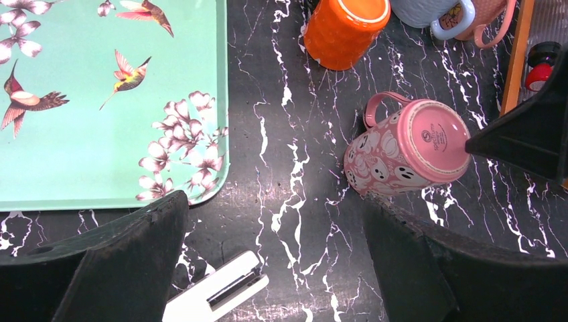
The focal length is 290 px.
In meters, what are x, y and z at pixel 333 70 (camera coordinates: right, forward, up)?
(0.078, 0.407, 0.131)

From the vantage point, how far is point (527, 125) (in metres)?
0.215

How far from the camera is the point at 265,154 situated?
35.0 centimetres

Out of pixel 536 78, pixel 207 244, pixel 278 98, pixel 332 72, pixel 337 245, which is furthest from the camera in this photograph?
pixel 536 78

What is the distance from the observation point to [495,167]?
17.29 inches

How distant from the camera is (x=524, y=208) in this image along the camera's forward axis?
1.423 feet

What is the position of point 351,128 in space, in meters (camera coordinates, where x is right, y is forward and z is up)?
(0.098, 0.390, 0.048)

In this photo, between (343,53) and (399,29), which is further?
(399,29)

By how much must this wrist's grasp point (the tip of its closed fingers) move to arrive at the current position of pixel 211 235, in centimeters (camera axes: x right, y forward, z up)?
(-7.0, 16.2, -5.9)

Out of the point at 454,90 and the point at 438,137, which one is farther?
the point at 454,90

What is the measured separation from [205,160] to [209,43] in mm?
152

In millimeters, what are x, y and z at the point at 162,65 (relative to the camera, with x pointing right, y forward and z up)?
(-137, 340, 116)

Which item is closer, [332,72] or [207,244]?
[207,244]

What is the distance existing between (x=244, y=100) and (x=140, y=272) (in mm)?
287

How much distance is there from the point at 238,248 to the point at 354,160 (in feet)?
0.543

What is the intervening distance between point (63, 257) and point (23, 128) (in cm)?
30.7

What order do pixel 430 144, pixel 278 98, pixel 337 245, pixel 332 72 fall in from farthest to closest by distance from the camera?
1. pixel 332 72
2. pixel 278 98
3. pixel 337 245
4. pixel 430 144

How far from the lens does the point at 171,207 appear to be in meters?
0.126

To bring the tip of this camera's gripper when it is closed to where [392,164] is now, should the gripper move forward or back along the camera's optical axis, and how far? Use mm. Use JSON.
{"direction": "forward", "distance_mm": 135}

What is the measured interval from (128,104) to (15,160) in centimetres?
11.7

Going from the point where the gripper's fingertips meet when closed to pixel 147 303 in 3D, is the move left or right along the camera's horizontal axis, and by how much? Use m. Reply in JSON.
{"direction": "left", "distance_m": 0.045}

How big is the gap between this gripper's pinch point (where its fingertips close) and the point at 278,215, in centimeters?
19.1

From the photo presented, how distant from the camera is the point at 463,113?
451mm

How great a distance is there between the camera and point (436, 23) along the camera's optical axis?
454 mm

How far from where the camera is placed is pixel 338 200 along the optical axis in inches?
14.13

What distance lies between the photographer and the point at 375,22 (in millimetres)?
335

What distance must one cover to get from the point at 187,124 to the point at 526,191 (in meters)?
0.509
